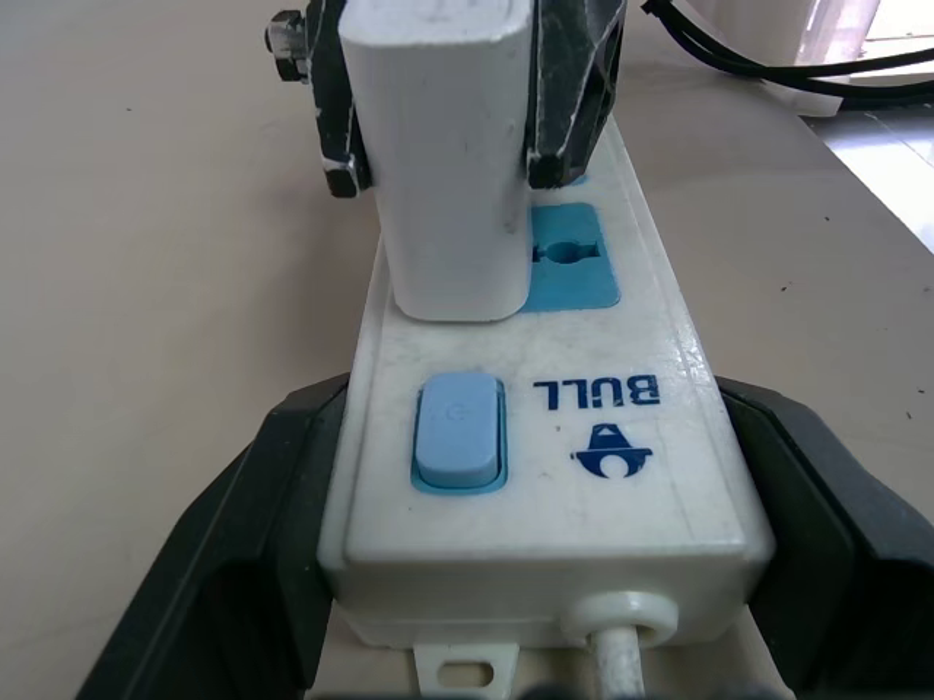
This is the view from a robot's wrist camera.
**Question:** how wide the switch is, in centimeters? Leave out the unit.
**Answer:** 1.2

